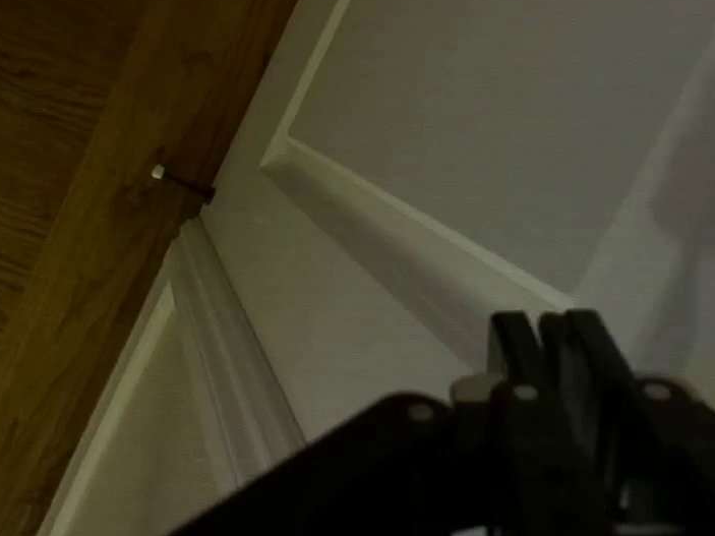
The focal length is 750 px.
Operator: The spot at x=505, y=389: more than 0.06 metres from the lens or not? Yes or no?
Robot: yes
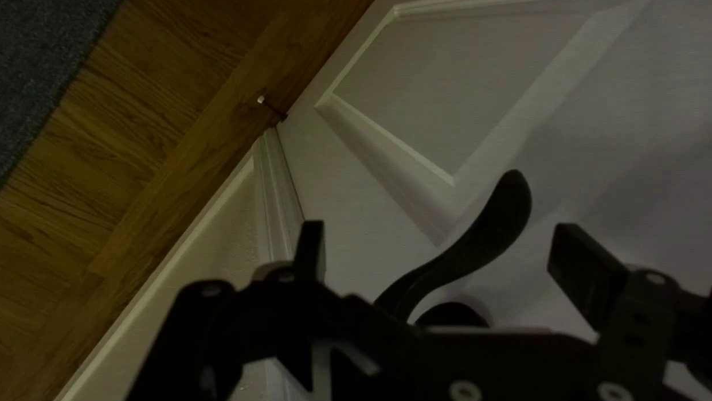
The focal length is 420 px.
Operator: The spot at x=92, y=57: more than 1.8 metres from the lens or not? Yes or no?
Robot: no
